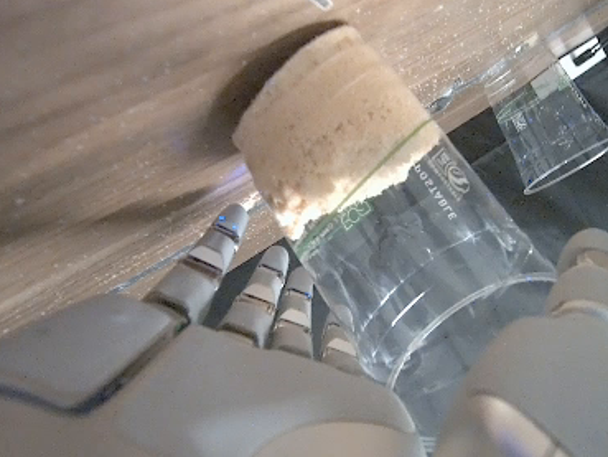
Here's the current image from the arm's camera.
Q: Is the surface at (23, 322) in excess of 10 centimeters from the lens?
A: yep
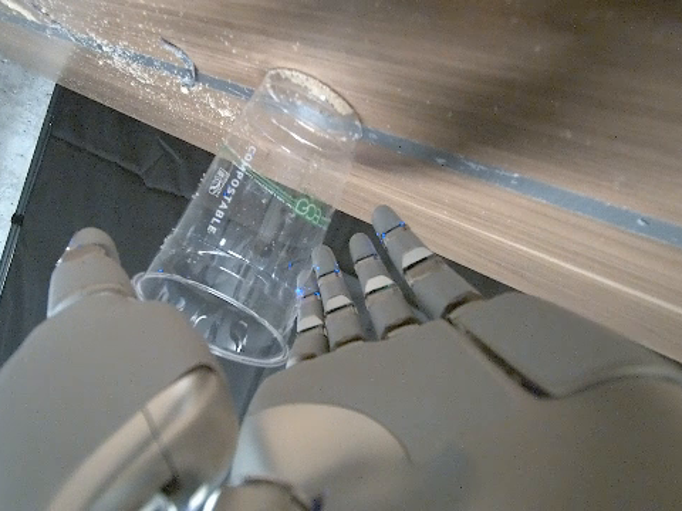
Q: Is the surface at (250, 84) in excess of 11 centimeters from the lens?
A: yep
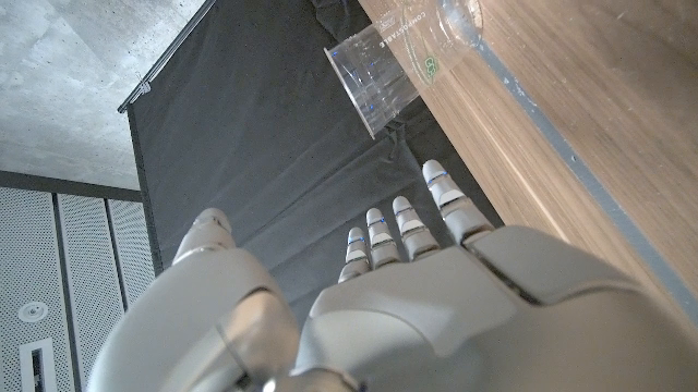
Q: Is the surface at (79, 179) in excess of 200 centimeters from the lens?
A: nope
